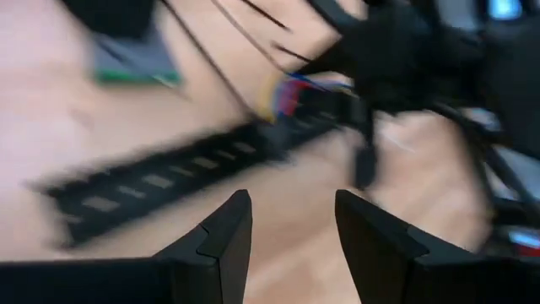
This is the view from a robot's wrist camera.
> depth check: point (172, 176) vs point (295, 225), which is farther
point (295, 225)
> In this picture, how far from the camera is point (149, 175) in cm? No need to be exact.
26 cm
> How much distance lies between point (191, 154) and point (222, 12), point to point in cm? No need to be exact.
19 cm
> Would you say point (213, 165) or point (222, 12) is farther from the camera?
point (222, 12)
